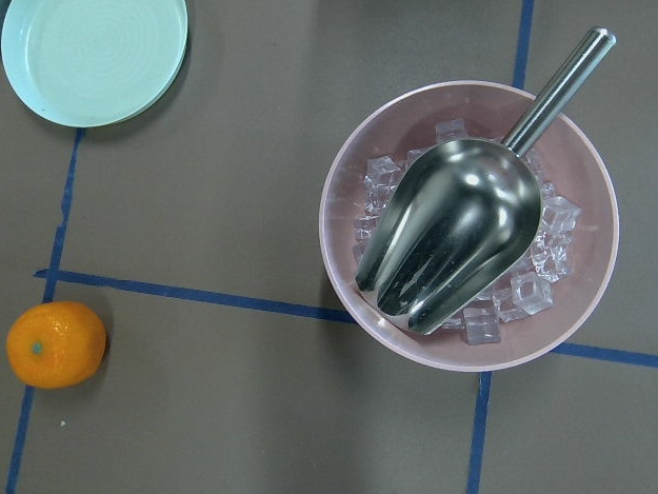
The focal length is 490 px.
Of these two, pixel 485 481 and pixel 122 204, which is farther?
pixel 122 204

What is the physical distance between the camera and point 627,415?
39.6cm

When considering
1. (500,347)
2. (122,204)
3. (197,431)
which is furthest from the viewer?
(122,204)

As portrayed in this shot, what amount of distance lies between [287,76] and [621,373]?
389 millimetres

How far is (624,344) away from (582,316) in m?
0.123

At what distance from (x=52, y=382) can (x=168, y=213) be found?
171 mm

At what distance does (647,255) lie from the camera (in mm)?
407

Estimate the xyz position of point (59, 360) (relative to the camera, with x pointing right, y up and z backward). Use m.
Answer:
(-0.217, -0.092, -0.394)

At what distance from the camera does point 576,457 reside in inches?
15.61

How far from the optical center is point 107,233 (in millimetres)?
457

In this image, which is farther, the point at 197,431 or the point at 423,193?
the point at 197,431

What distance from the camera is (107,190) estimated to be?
0.462 m

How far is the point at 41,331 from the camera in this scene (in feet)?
1.304

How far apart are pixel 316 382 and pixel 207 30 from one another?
0.347m

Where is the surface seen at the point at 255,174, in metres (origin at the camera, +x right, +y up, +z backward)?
(-0.068, 0.067, -0.449)

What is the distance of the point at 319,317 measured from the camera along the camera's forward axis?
0.430 m

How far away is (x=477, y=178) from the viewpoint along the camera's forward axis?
327mm

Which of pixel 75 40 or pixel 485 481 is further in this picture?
pixel 75 40

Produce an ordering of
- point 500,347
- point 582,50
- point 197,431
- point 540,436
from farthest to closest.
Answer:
point 197,431
point 540,436
point 500,347
point 582,50

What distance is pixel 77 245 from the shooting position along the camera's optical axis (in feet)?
1.507

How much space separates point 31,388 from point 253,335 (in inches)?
8.41

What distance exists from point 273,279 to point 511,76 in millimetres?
281

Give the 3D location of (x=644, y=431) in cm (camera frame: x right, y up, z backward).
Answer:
(25.7, -15.0, -39.3)
